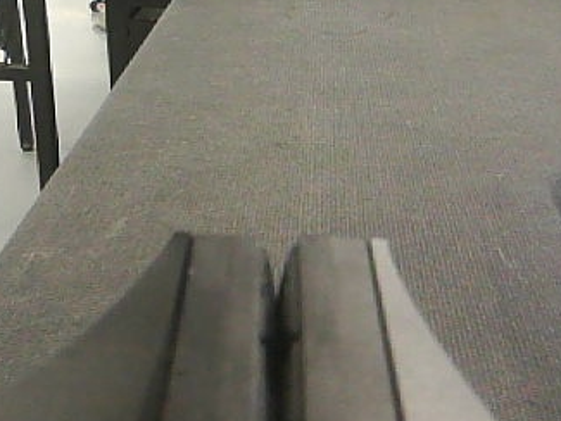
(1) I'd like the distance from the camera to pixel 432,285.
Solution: Somewhere near 40.0 centimeters.
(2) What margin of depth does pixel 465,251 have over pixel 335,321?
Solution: Depth difference is 32.2 centimeters.
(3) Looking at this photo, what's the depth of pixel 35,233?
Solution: About 42.6 centimeters.
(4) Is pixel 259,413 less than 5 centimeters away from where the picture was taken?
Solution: No.
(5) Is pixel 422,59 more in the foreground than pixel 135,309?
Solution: No.
